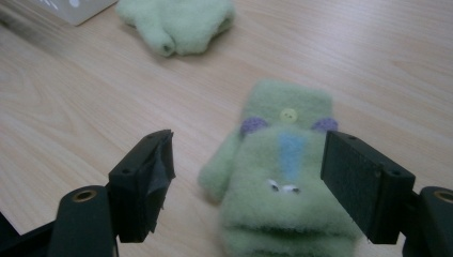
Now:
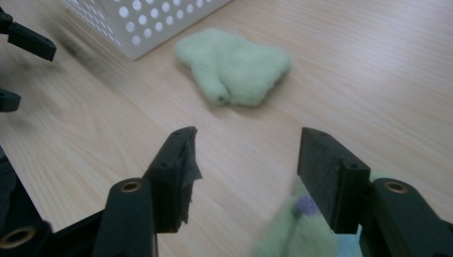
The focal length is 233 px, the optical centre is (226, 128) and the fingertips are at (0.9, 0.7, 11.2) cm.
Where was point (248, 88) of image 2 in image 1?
[192, 33]
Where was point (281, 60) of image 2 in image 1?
[223, 5]
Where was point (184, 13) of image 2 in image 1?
out of view
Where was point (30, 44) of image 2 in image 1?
out of view
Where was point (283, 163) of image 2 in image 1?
[232, 100]
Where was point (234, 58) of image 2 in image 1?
[177, 9]
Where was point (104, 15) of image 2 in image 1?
out of view
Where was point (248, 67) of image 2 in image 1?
[191, 15]
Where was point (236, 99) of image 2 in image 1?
[181, 46]
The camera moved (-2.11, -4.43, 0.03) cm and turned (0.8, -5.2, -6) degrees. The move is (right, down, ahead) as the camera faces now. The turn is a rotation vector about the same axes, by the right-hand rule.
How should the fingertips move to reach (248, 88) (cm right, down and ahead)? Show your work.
Same point in image 1: (192, 33)
Lens distortion: small
With the camera's turn undone = (192, 33) rotated by (-0.8, 5.2, 6) degrees = (223, 36)
Disparity in y = 36 - 88 = -52 px
Pixels from centre = 36 - 128 = -92 px
Depth = (focal length * move down - pixels from centre * move ahead) / disparity = (233 * (-4.43) - (-92) * 0.03) / (-52) = (-1032.19 - (-2.76)) / (-52) = -1029.43 / (-52) = 19.8 cm
Right of the camera = (x - centre x) * depth / focal length = (248 - 226) * 19.8 / 233 = 1.9 cm
Down from the camera = (y - centre y) * depth / focal length = (88 - 128) * 19.8 / 233 = -3.4 cm
Offset = (right, down, depth) - fingertips = (1.9, -3.4, 19.8) - (0.9, 0.7, 11.2) = (1.0, -4.1, 8.6) cm
Between the fingers? no
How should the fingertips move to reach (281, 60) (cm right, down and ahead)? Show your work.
Same point in image 1: (223, 5)
Lens distortion: small
With the camera's turn undone = (223, 5) rotated by (-0.8, 5.2, 6) degrees = (257, 10)
Disparity in y = 10 - 60 = -50 px
Pixels from centre = 10 - 128 = -118 px
Depth = (focal length * move down - pixels from centre * move ahead) / disparity = (233 * (-4.43) - (-118) * 0.03) / (-50) = (-1032.19 - (-3.54)) / (-50) = -1028.65 / (-50) = 20.6 cm
Right of the camera = (x - centre x) * depth / focal length = (281 - 226) * 20.6 / 233 = 4.9 cm
Down from the camera = (y - centre y) * depth / focal length = (60 - 128) * 20.6 / 233 = -6.0 cm
Offset = (right, down, depth) - fingertips = (4.9, -6.0, 20.6) - (0.9, 0.7, 11.2) = (4.0, -6.7, 9.4) cm
Between the fingers? no
